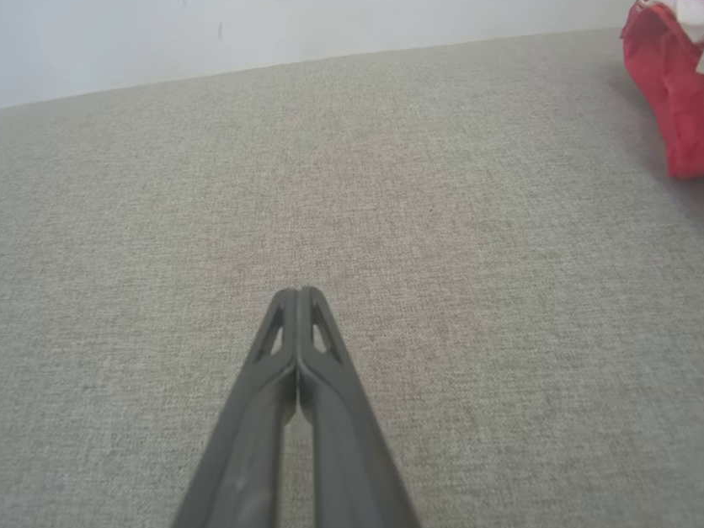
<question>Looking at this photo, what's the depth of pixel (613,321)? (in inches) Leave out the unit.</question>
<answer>5.7</answer>
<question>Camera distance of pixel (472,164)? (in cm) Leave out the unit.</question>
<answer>21.0</answer>
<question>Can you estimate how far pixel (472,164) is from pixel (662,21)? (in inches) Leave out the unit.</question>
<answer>5.2</answer>
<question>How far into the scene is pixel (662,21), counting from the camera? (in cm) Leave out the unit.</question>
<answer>23.1</answer>
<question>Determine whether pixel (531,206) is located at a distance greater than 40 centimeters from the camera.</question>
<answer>No</answer>
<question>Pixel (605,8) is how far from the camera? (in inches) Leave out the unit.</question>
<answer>20.5</answer>
